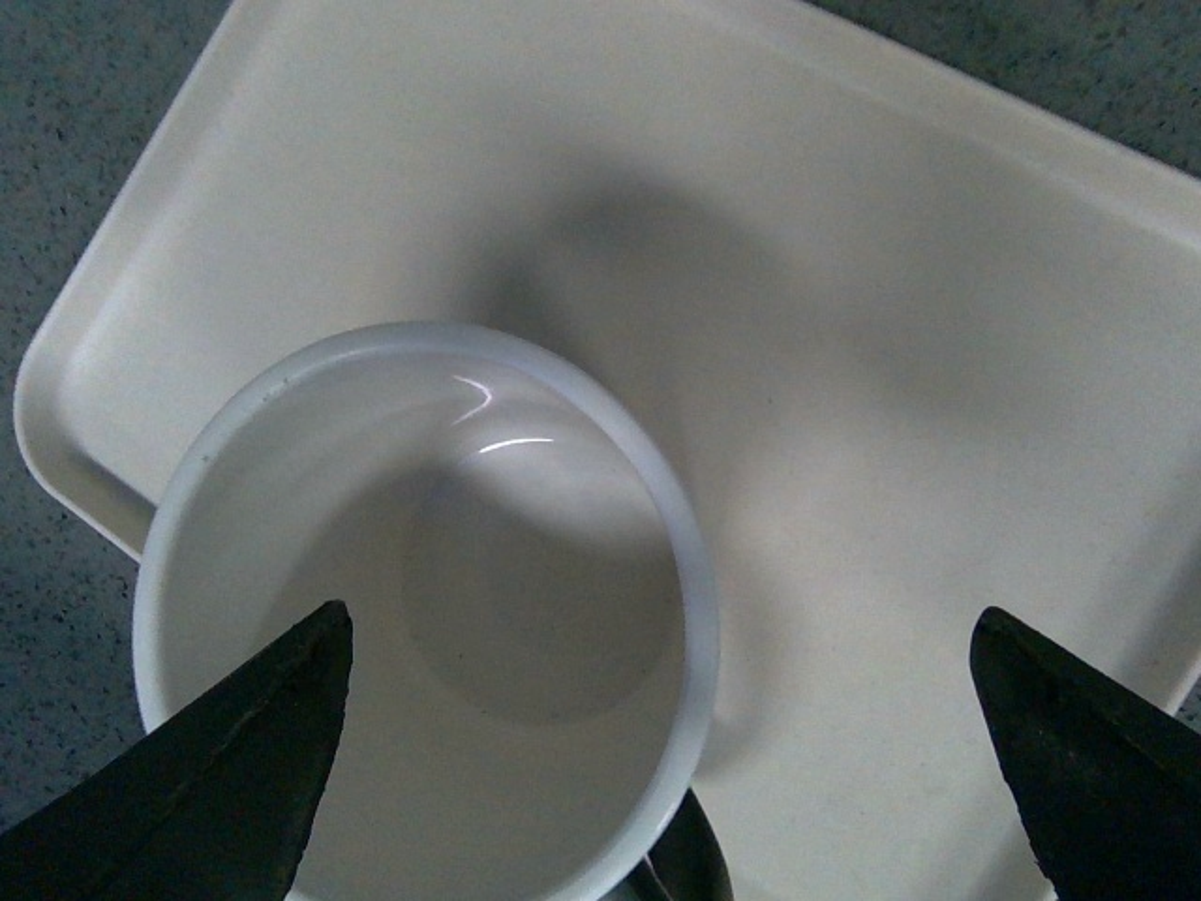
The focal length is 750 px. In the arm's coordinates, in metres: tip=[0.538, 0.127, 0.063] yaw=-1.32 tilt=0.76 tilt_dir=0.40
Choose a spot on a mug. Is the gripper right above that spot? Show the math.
Mug: pixel (426, 473)
Spot straight below the gripper: (662, 627)
Gap right in the picture ≈ -0.066 m
Gap up in the picture ≈ 0.039 m
Picture right, in the arm's axes = (cos(yaw), sin(yaw)) = (cos(-1.32), sin(-1.32)) = (0.248, -0.969)
Picture up, in the arm's axes = (-sin(yaw), cos(yaw)) = (0.969, 0.248)
Move = gap right · picture right + gap up · picture up = -0.066 · (0.248, -0.969) + 0.039 · (0.969, 0.248) = (0.021, 0.074) m
Goal = tip + move = (0.538, 0.127) + (0.021, 0.074) = (0.559, 0.201) m
Distance to move = √(0.021² + 0.074²) = 0.077 m
Lined up (within 0.02 m)? 0.077 ≥ 0.02, so no
